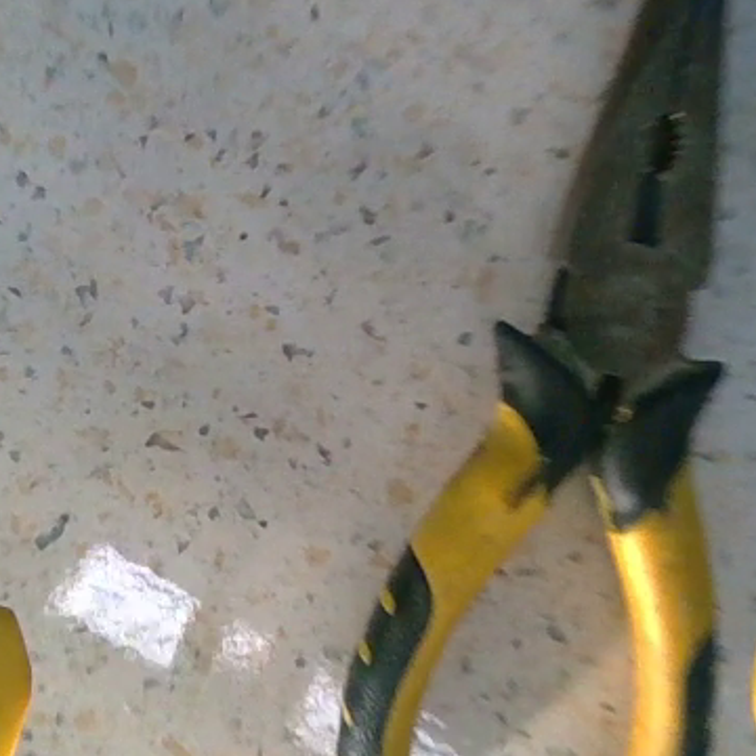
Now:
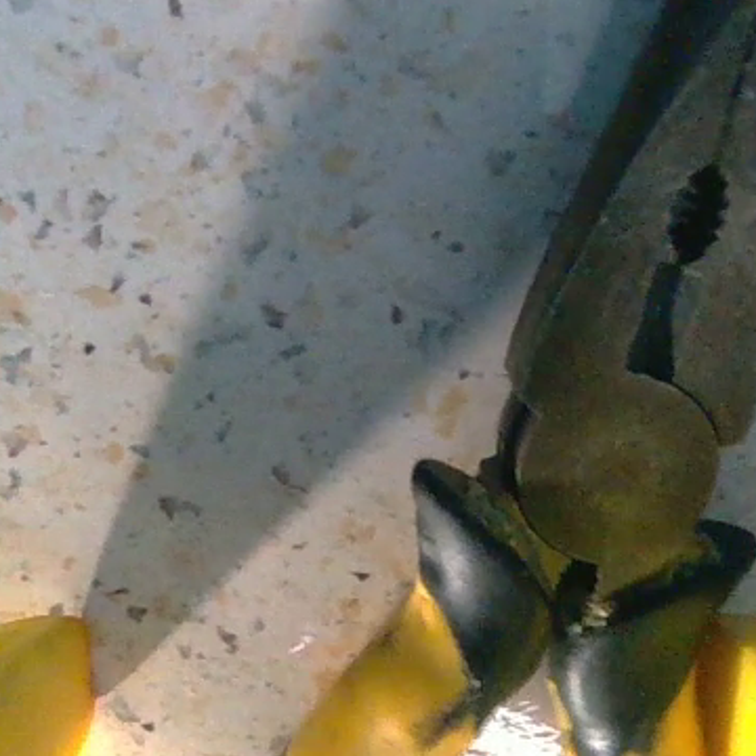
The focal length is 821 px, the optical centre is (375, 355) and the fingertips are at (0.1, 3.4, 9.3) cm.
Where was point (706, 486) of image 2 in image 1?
[684, 322]
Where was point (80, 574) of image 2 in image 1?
[223, 401]
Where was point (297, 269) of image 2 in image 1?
[383, 184]
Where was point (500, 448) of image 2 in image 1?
[549, 301]
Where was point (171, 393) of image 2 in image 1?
[296, 268]
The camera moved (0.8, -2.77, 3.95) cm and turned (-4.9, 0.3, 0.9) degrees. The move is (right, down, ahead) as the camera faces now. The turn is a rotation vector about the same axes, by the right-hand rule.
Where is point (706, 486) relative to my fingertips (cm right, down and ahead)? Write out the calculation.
Match in image 1: (684, 322)
Lens distortion: small
With the camera's turn undone = (684, 322) rotated by (4.9, -0.3, -0.9) degrees = (680, 247)
Shift in y = 247 − 486 = -239 px
Pixels from centre = 247 − 355 = -108 px
Depth = (focal length × move down − pixels from centre × move ahead) / shift = (821 × (-2.77) − (-108) × 3.95) / (-239) = (-2274.17 − (-426.6)) / (-239) = -1847.57 / (-239) = 7.7 cm
Right of the camera = (x − centre x) × depth / focal length = (706 − 375) × 7.7 / 821 = 3.1 cm
Down from the camera = (y − centre y) × depth / focal length = (486 − 355) × 7.7 / 821 = 1.2 cm
From the fingertips = (right, down, depth) − fingertips = (3.1, 1.2, 7.7) − (0.1, 3.4, 9.3) = (3.0, -2.2, -1.6) cm
Would the fingertips close on that exact spot? no
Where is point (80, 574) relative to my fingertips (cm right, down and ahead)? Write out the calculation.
Match in image 1: (223, 401)
Lens distortion: small
With the camera's turn undone = (223, 401) rotated by (4.9, -0.3, -0.9) degrees = (219, 333)
Shift in y = 333 − 574 = -241 px
Pixels from centre = 333 − 355 = -22 px
Depth = (focal length × move down − pixels from centre × move ahead) / shift = (821 × (-2.77) − (-22) × 3.95) / (-241) = (-2274.17 − (-86.9)) / (-241) = -2187.27 / (-241) = 9.1 cm
Right of the camera = (x − centre x) × depth / focal length = (80 − 375) × 9.1 / 821 = -3.3 cm
Down from the camera = (y − centre y) × depth / focal length = (574 − 355) × 9.1 / 821 = 2.4 cm
From the fingertips = (right, down, depth) − fingertips = (-3.3, 2.4, 9.1) − (0.1, 3.4, 9.3) = (-3.4, -1.0, -0.2) cm
Would the fingertips close on that exact spot? maybe
